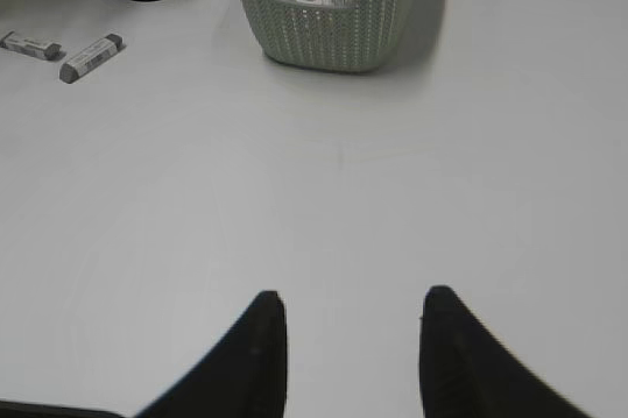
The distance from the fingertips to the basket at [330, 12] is 14.9 inches.
